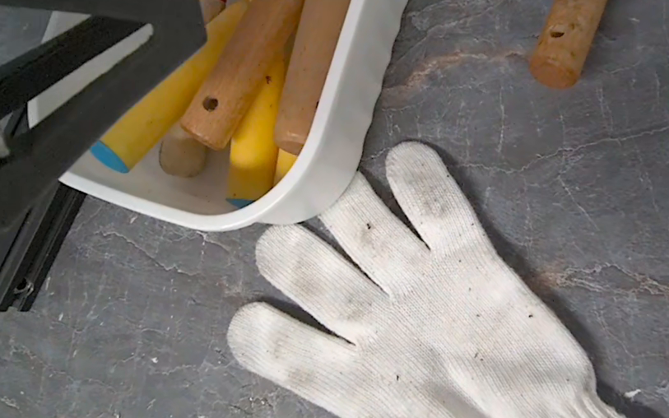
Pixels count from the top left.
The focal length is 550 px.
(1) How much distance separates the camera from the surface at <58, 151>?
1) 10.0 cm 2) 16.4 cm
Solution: 2) 16.4 cm
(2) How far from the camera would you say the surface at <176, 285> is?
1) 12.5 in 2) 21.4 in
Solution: 1) 12.5 in
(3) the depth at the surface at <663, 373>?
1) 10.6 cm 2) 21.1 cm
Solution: 2) 21.1 cm
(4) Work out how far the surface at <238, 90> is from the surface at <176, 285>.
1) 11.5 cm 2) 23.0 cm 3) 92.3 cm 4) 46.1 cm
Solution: 1) 11.5 cm
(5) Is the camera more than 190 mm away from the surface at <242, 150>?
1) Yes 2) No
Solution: 1) Yes
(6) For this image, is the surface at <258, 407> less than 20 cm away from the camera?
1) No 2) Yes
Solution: 1) No
